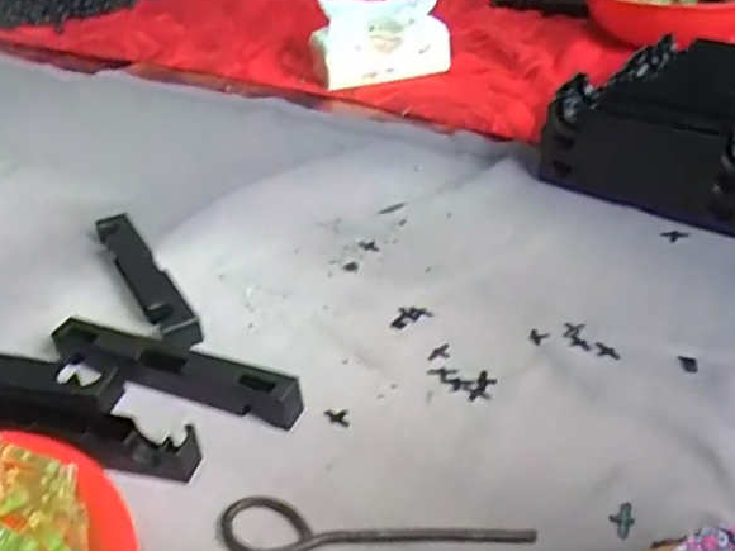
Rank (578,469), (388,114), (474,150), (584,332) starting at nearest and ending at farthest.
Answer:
(578,469) < (584,332) < (474,150) < (388,114)

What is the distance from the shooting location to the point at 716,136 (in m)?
0.612

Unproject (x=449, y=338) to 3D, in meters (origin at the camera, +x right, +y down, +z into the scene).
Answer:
(0.061, 0.047, 0.555)

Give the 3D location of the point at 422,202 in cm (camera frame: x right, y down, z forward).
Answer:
(5.3, -7.0, 71.5)

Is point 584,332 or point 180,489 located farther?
point 584,332

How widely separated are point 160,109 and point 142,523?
0.635m

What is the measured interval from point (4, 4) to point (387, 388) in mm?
1187

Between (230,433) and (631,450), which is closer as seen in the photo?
(631,450)

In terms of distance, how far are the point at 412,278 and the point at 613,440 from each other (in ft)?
0.726

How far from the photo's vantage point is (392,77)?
969 millimetres

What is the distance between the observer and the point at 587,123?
0.672 meters

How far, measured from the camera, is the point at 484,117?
2.839 ft

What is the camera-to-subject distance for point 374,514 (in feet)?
1.410

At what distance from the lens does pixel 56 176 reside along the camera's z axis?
82.2cm

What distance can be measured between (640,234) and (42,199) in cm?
57.5

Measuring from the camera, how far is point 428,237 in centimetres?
66.9

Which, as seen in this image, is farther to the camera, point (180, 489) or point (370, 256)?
point (370, 256)

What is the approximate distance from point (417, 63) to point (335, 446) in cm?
61.5

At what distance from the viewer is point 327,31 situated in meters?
0.953

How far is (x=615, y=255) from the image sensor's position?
0.631 m

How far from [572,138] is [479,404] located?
28.7 cm

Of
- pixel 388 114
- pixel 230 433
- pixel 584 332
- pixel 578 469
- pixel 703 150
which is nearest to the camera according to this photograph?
pixel 578 469

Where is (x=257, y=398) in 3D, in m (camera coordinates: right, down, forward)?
(-0.073, 0.082, 0.499)
